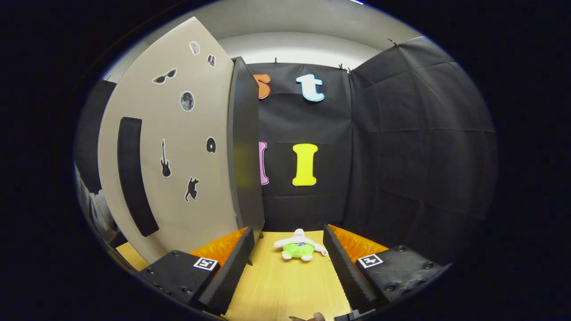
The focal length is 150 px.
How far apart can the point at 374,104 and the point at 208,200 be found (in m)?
0.437

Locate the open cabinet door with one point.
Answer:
(178, 156)

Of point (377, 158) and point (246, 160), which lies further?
point (377, 158)

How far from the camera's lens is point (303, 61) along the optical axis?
375 millimetres

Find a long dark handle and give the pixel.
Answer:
(134, 174)

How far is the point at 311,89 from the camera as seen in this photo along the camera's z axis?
377 mm

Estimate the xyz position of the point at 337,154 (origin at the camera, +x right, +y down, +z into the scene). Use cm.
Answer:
(14.9, -3.2, 40.1)

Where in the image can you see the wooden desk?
[276,290]

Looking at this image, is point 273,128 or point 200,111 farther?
point 273,128

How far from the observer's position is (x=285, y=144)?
0.388m

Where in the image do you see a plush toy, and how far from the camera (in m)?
(299,247), 0.232 m

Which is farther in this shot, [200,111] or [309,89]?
[309,89]

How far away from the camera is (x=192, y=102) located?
0.099 metres

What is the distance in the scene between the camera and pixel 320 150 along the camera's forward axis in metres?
0.397

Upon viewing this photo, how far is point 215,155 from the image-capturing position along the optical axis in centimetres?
14.8

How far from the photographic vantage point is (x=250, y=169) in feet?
0.800

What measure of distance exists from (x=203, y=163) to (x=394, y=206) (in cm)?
39.1

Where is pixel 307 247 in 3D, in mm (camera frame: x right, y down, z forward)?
(41, 185, 233)

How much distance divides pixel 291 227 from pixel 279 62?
62.0cm

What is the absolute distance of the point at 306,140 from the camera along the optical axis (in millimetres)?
392

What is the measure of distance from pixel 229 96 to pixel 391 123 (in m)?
0.352
